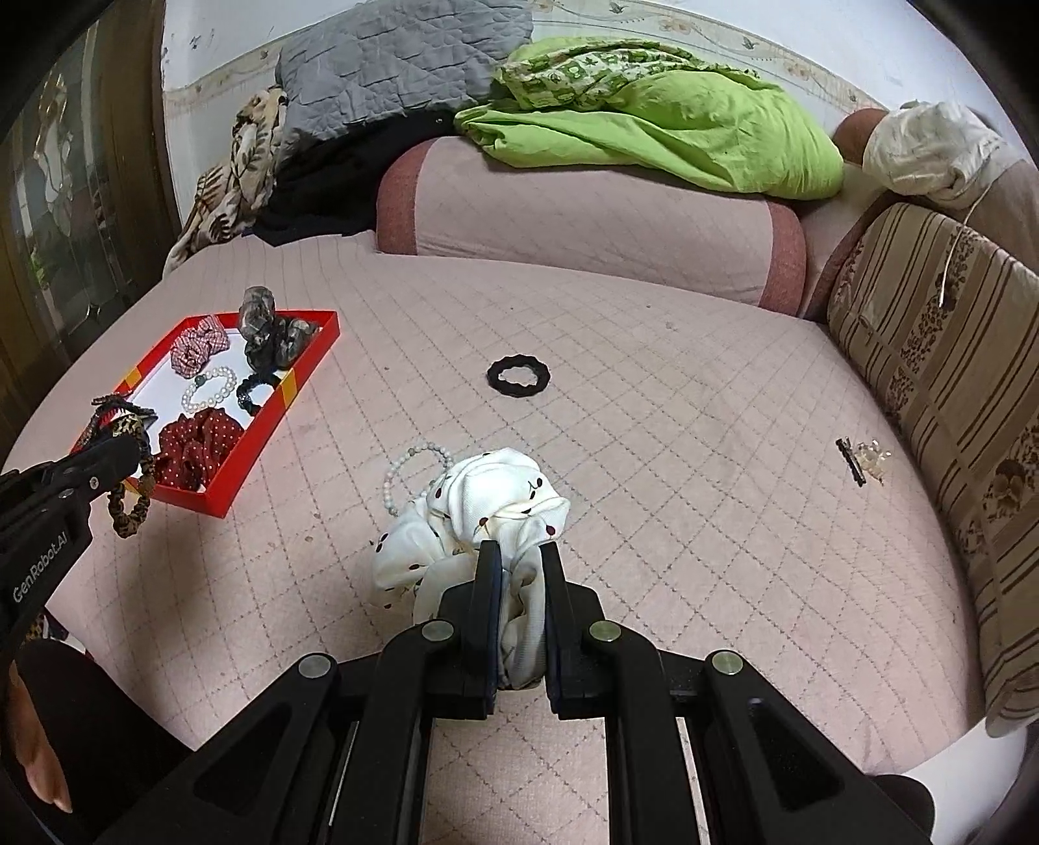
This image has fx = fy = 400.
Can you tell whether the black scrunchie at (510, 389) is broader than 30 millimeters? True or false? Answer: true
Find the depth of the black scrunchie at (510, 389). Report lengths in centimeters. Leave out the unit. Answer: 36.4
